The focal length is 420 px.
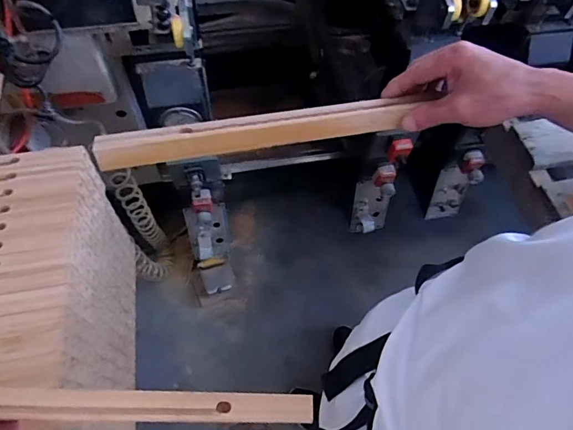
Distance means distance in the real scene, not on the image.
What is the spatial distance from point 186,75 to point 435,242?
4.121 ft

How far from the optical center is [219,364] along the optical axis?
4.548 feet

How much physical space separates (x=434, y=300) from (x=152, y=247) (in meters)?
1.262

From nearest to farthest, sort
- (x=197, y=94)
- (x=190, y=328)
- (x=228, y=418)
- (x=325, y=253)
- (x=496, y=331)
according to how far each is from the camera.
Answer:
(x=496, y=331)
(x=228, y=418)
(x=197, y=94)
(x=190, y=328)
(x=325, y=253)

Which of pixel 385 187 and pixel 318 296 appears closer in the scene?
pixel 385 187

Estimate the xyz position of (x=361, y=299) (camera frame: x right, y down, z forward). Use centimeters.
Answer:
(27.9, 31.5, 155.2)

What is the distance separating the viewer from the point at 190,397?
0.376 metres

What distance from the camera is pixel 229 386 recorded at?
4.443 ft

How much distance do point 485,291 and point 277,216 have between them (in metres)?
1.345

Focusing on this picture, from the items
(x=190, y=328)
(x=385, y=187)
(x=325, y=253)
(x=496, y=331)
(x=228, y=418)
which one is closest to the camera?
(x=496, y=331)

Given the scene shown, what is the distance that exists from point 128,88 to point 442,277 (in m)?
0.921

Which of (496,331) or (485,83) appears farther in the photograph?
(485,83)

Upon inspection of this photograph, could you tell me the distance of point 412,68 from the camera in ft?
1.334

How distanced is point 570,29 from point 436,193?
63.9 centimetres

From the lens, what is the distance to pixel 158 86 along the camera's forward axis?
2.665 ft

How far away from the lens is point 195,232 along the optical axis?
136.6 cm

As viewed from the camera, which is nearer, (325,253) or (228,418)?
(228,418)

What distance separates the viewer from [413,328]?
36.8cm

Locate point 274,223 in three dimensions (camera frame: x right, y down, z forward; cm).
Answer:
(-4.9, 3.4, 163.9)

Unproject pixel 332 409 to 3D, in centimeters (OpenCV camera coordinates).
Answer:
(5.1, 21.6, 46.2)

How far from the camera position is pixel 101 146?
386 millimetres

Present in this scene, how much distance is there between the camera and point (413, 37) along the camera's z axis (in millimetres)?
852

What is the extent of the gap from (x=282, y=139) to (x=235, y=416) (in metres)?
0.263
